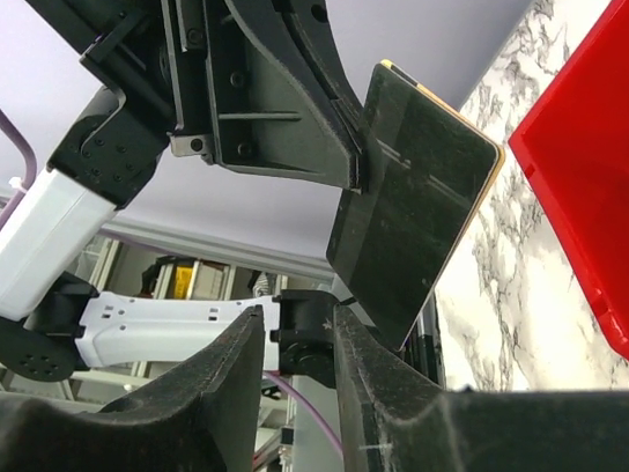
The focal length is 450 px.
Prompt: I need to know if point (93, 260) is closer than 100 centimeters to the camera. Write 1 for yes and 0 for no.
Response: 0

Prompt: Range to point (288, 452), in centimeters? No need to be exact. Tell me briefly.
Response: Looking through the camera, point (288, 452) is about 88 centimeters away.

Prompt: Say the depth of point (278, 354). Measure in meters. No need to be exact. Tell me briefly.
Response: Measured from the camera, point (278, 354) is 0.44 meters away.

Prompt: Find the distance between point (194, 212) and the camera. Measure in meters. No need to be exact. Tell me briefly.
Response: Point (194, 212) has a depth from the camera of 0.77 meters.

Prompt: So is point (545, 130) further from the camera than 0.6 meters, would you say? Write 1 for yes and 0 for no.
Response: 0

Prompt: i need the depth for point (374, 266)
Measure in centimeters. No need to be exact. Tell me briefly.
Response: Point (374, 266) has a depth from the camera of 17 centimeters.

